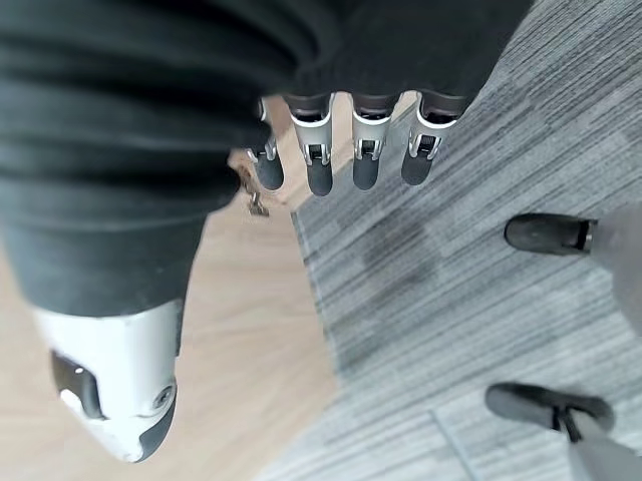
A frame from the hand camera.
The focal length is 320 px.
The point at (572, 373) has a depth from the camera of 0.496 m.
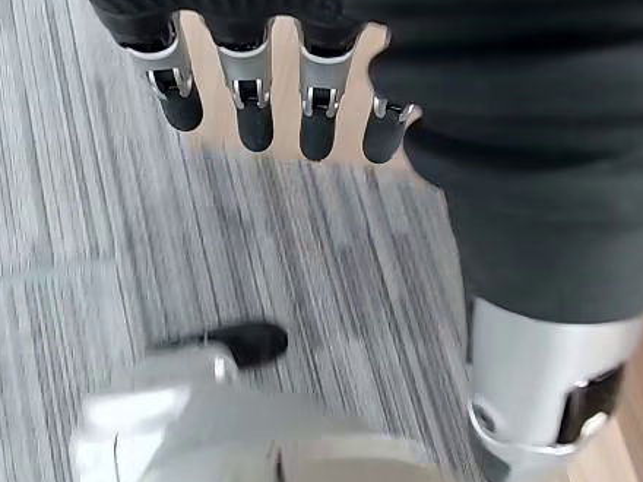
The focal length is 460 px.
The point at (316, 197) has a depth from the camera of 0.637 m.
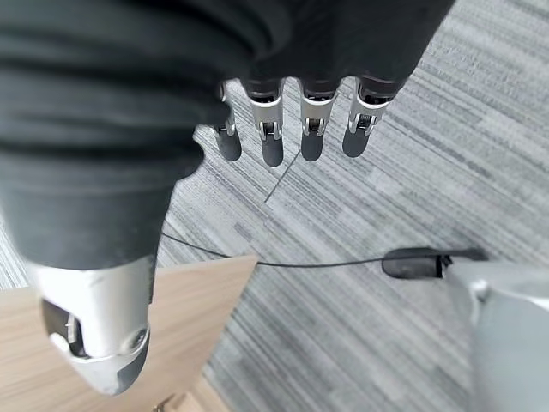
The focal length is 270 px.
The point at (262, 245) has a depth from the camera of 0.677 m.
